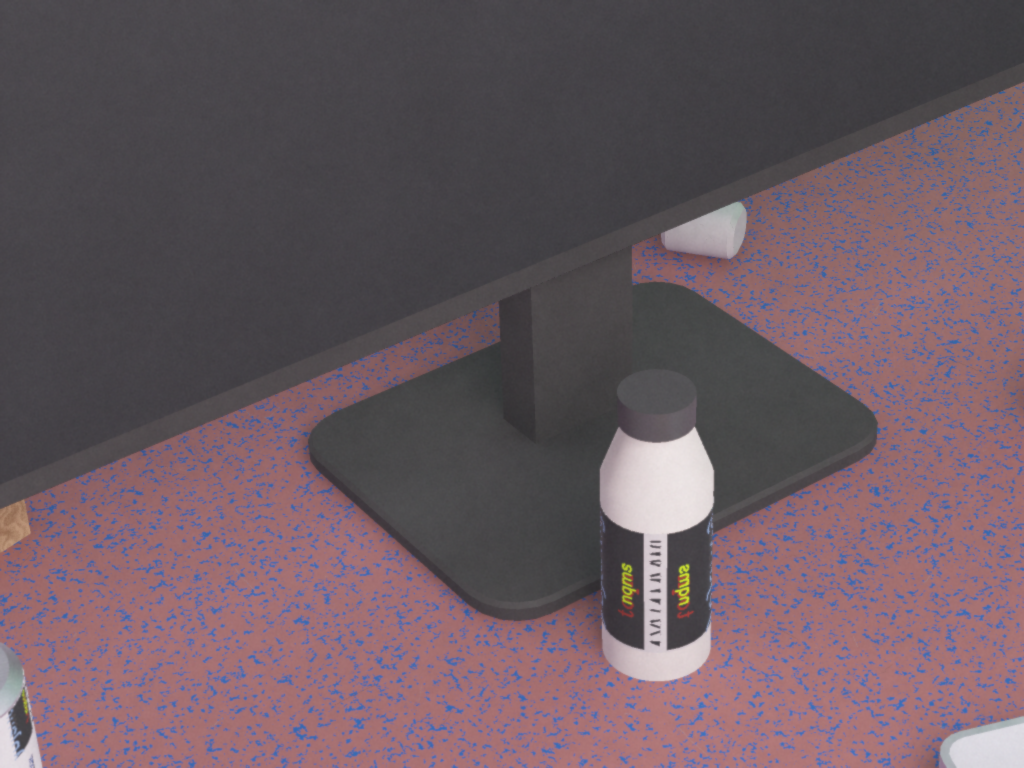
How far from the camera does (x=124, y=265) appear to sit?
89.7 cm

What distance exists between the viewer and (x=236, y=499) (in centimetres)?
108.1

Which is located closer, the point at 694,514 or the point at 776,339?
the point at 694,514

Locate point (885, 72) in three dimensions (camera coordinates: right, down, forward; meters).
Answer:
(0.169, -0.141, 1.102)

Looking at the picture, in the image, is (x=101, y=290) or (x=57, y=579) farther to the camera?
(x=57, y=579)

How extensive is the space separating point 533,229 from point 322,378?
0.184 meters

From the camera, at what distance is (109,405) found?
92.3 cm

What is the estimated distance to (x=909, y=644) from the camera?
987 mm

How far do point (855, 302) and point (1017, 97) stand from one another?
0.235 meters

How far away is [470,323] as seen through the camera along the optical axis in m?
1.192

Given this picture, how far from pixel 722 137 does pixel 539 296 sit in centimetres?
10.6

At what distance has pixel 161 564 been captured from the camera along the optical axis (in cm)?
104.5

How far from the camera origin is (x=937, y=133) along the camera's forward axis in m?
1.331

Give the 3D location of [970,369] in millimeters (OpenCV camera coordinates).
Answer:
(216, -7, 1145)

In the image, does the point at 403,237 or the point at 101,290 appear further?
the point at 403,237

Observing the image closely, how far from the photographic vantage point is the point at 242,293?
937 millimetres

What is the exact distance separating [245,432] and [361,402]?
0.055 meters

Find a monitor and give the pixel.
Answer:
(422, 205)
